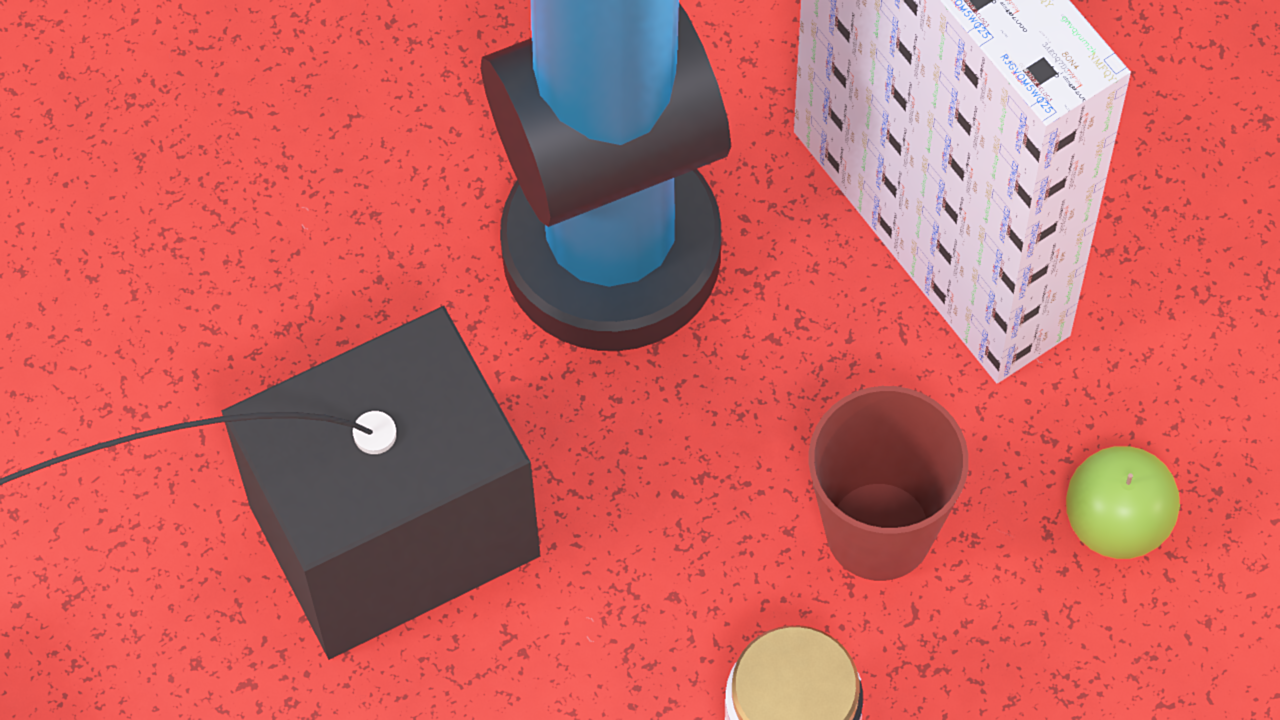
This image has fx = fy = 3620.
[INFO] distance between point (693, 185) and point (1193, 475) (feet): 1.1
[INFO] distance between the box near (969, 151) and the cup near (886, 478) (feet): 0.7
[INFO] distance between point (1098, 25) and point (484, 61) (feet): 1.4
[INFO] distance between point (393, 31) and point (307, 569) (feet): 1.4
[INFO] camera-to-cup near (886, 478) distance (feet): 6.5
[INFO] lens-to-box near (969, 151) distance (feet): 6.1
[INFO] point (1124, 125) distance to camera (feet): 6.9
